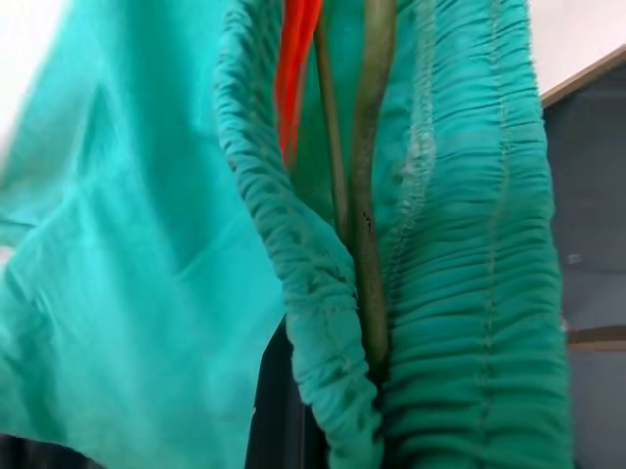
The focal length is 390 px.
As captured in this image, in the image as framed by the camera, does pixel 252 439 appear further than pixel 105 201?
No

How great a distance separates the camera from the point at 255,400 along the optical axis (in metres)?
0.064

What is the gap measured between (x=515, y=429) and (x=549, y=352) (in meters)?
0.017

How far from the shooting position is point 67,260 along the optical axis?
0.671 ft

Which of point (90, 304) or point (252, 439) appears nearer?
point (252, 439)

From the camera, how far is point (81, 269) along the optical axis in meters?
0.200

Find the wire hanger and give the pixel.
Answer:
(363,190)

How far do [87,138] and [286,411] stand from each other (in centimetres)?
19.9

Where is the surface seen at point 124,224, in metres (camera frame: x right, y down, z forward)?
(-0.090, -0.005, 0.188)

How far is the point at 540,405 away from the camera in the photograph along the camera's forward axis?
8.1cm

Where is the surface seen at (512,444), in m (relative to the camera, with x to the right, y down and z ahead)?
(0.042, 0.043, 0.079)

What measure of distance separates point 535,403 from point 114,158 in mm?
196

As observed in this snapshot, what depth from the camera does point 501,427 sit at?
3.08 inches

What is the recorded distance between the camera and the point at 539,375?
81 millimetres

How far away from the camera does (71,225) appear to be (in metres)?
0.203

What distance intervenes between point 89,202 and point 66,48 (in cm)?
7.9

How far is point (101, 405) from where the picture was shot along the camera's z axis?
0.196m
